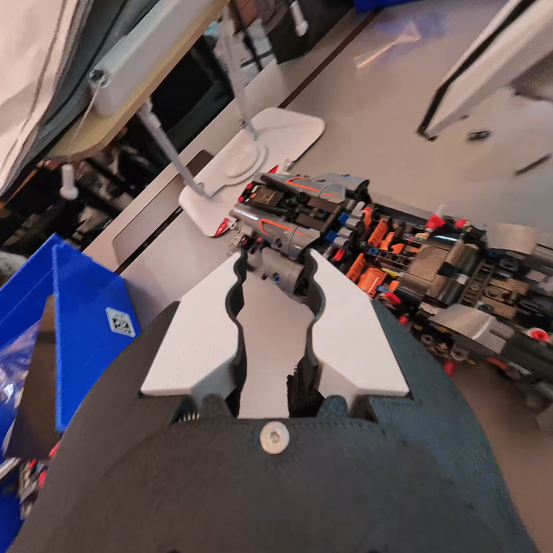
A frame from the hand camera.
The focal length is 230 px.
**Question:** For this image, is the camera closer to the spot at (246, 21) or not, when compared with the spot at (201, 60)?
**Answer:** Nope.

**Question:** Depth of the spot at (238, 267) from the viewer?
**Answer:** Approx. 117 millimeters.

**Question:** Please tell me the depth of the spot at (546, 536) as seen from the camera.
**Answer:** Approx. 112 millimeters.

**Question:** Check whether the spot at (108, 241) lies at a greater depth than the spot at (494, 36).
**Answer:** Yep.

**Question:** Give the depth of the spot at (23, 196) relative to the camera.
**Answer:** Approx. 1211 millimeters.

